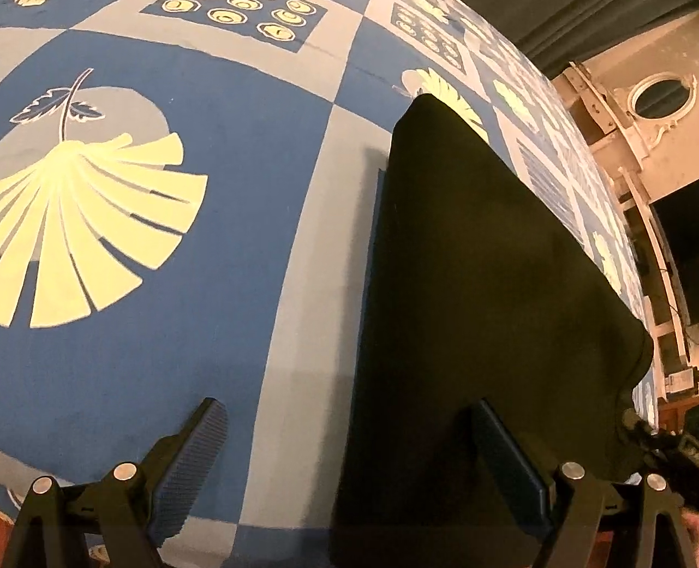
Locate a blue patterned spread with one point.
(x=215, y=126)
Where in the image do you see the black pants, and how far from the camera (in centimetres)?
(x=483, y=284), 14 centimeters
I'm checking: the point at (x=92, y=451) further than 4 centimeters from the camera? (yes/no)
Yes.
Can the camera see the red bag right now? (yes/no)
No.
